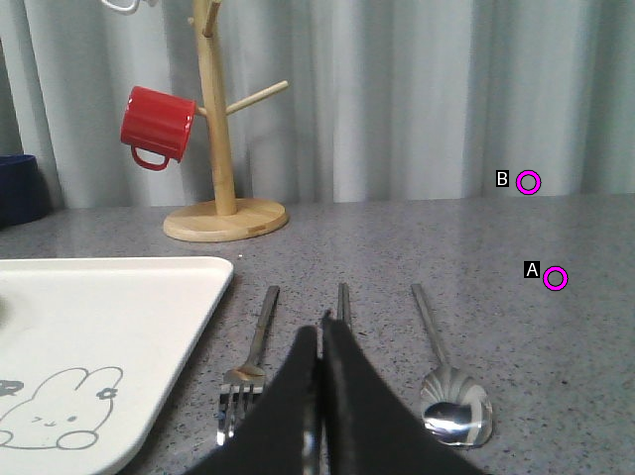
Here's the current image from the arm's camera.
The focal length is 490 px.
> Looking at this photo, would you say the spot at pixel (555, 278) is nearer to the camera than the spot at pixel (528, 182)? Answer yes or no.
yes
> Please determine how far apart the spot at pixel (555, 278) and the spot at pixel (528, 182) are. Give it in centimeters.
28.6
